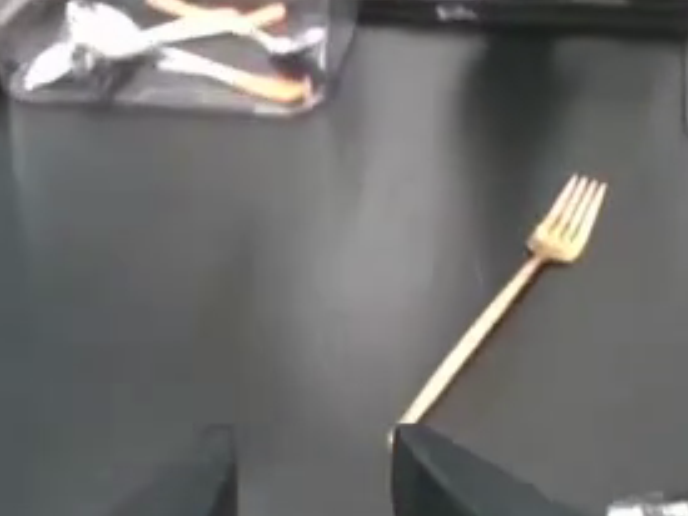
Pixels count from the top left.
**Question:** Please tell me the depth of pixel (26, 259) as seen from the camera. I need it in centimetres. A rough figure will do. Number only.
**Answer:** 41

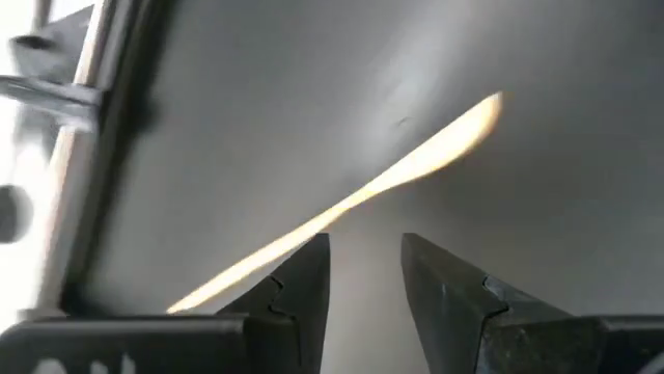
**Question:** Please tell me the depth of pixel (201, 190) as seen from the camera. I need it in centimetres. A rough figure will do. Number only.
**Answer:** 20

